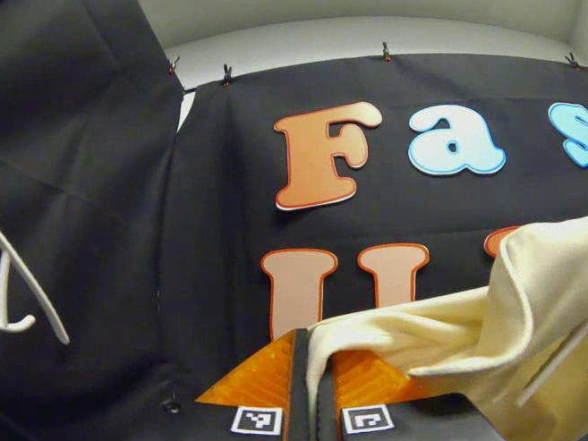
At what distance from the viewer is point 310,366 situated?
3.99 inches

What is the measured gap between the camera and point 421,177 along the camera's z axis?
560 millimetres

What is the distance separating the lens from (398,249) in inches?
20.14

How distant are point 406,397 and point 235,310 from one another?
551 millimetres

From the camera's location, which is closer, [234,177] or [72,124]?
[72,124]

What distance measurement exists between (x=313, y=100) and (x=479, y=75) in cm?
53.1

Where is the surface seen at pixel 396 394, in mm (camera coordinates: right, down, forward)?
(33, 69, 77)

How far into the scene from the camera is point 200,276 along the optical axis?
2.027 ft

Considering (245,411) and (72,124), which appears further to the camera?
(72,124)

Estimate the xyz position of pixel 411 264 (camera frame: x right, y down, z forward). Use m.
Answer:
(0.214, 0.095, 0.491)

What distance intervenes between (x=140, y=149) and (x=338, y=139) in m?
0.536

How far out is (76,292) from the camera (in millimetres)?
417

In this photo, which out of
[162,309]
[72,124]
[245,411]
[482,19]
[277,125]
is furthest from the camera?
[482,19]

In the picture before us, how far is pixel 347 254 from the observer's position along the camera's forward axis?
0.546 metres

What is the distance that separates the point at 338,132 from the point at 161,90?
0.605 meters

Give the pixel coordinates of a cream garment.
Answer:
(577, 292)

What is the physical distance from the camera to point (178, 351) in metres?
0.532

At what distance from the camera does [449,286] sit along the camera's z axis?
1.490ft
